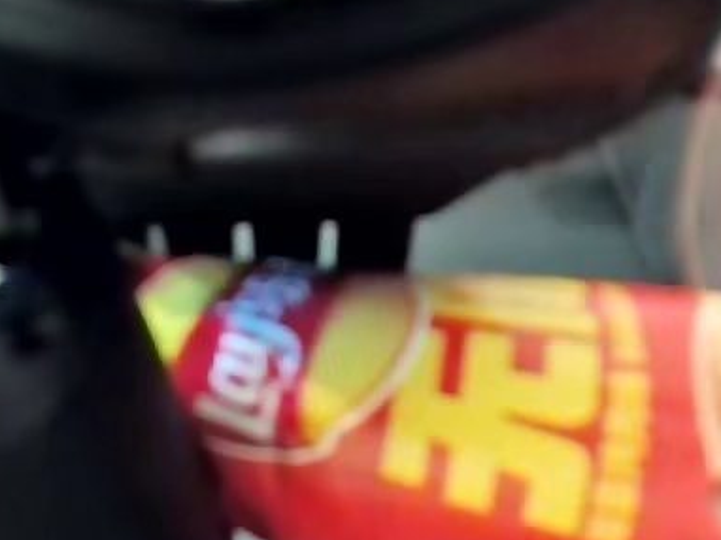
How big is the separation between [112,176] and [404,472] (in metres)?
0.051

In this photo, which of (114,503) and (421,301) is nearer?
(114,503)

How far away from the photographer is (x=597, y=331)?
0.254 feet

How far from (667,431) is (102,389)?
0.067 metres

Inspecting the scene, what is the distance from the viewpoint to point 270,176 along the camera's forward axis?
0.064m

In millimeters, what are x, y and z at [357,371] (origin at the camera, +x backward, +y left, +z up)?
(-76, 0, -14)

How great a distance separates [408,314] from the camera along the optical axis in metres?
0.080

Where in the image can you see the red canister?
(529,448)

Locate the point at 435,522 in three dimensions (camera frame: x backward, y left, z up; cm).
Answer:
(-7.1, -0.9, -3.2)

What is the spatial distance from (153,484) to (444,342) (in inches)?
1.63

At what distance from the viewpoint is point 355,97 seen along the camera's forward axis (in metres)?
0.054

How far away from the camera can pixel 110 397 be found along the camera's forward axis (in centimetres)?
5.7

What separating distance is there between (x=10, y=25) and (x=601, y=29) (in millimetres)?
49

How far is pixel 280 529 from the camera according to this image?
0.244 ft

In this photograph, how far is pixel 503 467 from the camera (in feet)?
0.237

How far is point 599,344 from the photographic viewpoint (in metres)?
0.077
